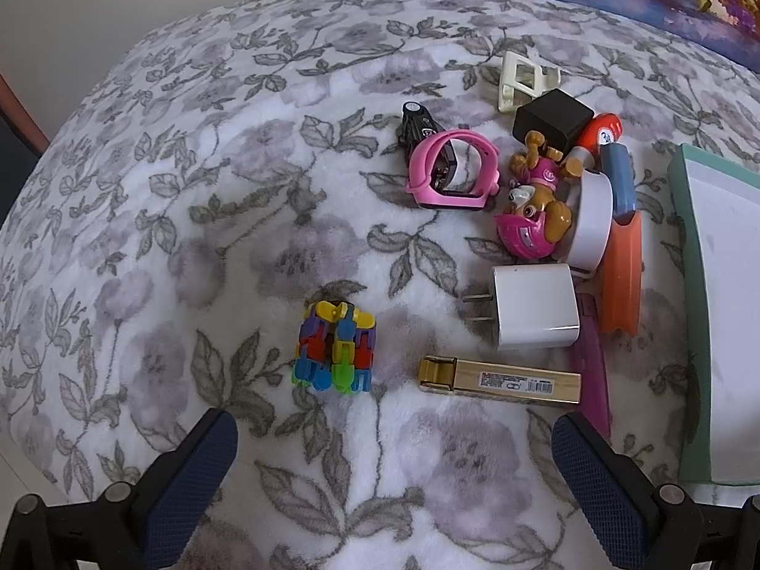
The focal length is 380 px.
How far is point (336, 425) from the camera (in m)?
0.19
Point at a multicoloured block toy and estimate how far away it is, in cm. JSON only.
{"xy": [335, 351], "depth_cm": 17.2}
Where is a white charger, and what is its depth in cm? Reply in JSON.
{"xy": [533, 298], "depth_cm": 17.6}
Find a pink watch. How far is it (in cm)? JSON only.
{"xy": [423, 156], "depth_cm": 19.3}
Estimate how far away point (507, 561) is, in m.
0.15
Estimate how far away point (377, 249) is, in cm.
22.5
